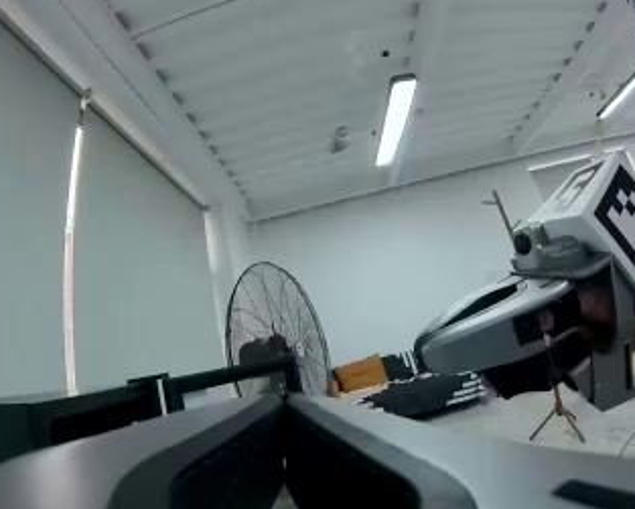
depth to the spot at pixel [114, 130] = 164.1 cm
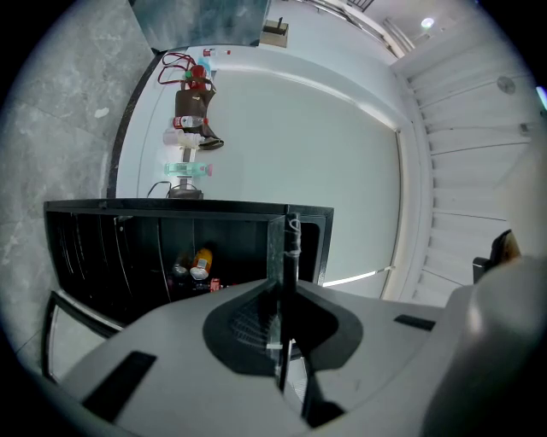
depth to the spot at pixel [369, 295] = 124.4 cm
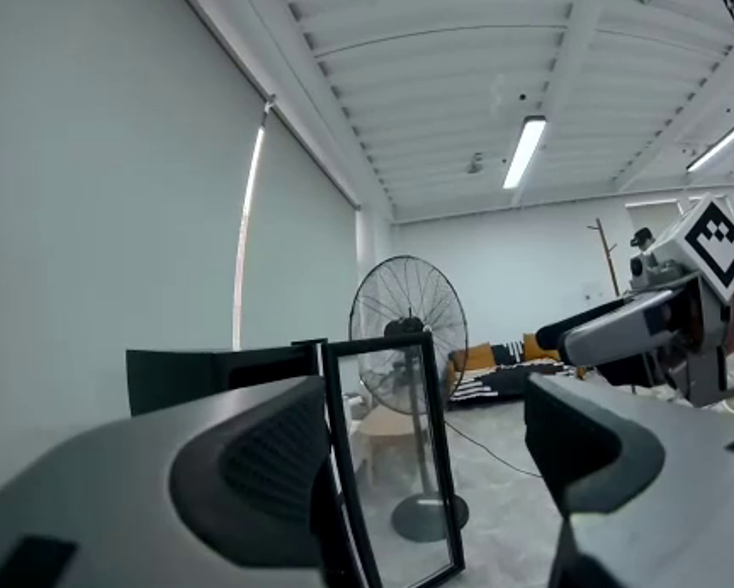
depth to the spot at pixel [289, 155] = 178.8 cm
